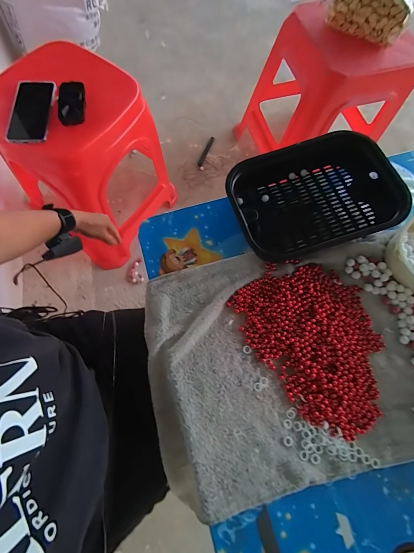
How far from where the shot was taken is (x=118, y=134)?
0.618 metres

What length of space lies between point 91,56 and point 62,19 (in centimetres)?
65.7

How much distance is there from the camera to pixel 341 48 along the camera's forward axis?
710 millimetres

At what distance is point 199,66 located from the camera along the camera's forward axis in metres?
1.292

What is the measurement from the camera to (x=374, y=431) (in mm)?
435

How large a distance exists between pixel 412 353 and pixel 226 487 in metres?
0.329

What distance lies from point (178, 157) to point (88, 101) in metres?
0.629

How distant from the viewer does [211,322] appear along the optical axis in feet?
1.504

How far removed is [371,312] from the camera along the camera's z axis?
18.78 inches

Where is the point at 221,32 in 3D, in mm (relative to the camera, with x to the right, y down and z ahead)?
(74, -1274, 1397)

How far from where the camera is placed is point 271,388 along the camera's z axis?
0.443 meters

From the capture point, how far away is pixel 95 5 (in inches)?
40.23

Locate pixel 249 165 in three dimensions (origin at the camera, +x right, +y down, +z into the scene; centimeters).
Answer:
(7.0, -19.0, 47.7)

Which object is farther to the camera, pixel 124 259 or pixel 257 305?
pixel 124 259

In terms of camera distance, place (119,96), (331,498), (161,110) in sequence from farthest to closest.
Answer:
1. (161,110)
2. (119,96)
3. (331,498)

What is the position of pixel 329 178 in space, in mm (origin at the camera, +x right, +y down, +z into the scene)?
(225, -184, 533)

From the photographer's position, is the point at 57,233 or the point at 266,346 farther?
the point at 57,233

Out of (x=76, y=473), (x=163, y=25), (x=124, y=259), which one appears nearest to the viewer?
(x=76, y=473)

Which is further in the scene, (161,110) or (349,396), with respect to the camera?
(161,110)

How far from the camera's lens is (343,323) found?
462 mm

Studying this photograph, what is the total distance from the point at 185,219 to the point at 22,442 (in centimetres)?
38.2

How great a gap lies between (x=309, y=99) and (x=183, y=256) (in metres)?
0.585

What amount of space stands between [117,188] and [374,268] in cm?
96.7
